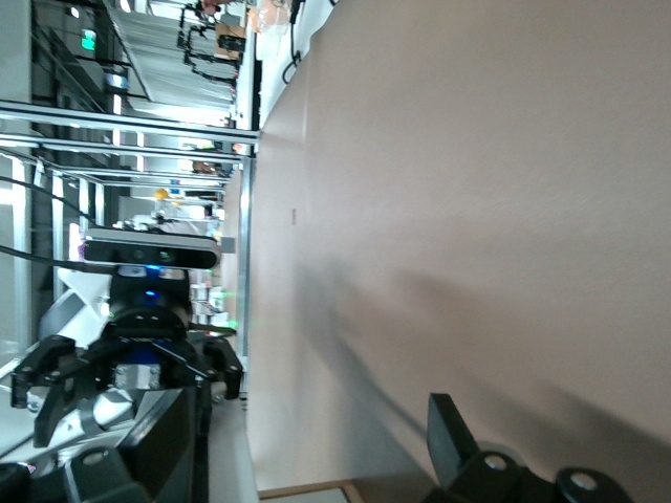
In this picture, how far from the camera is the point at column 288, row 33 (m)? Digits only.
0.821
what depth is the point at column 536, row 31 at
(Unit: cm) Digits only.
19.0
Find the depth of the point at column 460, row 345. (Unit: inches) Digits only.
9.6
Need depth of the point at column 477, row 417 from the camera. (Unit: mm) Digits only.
226
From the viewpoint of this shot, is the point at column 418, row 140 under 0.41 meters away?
Yes
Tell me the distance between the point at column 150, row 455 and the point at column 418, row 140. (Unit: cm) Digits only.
25.5
